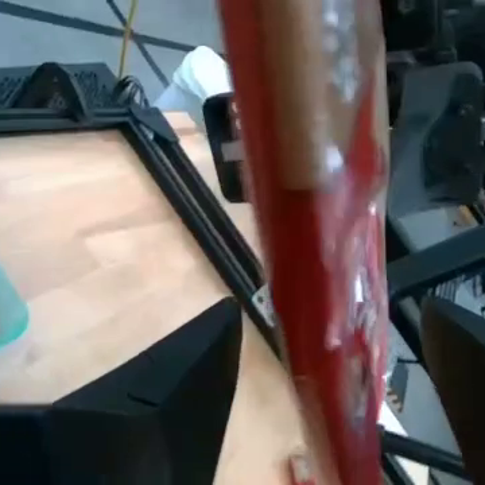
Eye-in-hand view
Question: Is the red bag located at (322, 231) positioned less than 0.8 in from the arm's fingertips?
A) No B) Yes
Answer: A

